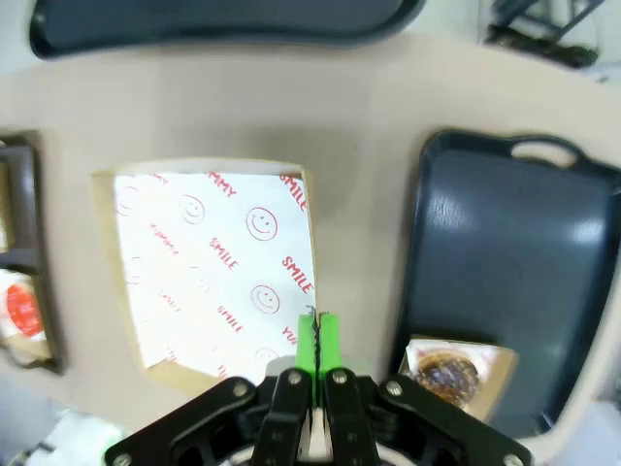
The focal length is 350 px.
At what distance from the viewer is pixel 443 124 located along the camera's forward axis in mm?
326

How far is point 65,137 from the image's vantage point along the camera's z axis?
14.56 inches

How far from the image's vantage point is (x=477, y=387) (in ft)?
1.18

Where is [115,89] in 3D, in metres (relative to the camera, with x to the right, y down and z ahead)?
(-0.234, -0.181, 0.349)

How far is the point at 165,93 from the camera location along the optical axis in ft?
1.13

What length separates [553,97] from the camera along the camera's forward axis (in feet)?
0.99

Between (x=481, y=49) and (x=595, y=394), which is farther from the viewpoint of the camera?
(x=595, y=394)

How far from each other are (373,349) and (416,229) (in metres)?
0.15

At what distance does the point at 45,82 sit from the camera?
13.92 inches

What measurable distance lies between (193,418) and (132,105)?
1.252ft

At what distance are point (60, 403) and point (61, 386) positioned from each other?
55 mm

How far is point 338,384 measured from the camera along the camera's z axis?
101 mm

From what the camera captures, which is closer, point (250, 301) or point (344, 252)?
point (250, 301)

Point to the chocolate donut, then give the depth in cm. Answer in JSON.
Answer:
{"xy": [446, 371], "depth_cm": 35.6}

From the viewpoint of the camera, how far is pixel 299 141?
34.6 centimetres

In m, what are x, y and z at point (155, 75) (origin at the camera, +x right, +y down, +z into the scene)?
(-0.176, -0.187, 0.341)

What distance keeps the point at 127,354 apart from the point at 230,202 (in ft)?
1.32

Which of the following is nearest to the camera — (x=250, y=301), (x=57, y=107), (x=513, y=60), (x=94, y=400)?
(x=250, y=301)

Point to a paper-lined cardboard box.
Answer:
[215, 275]
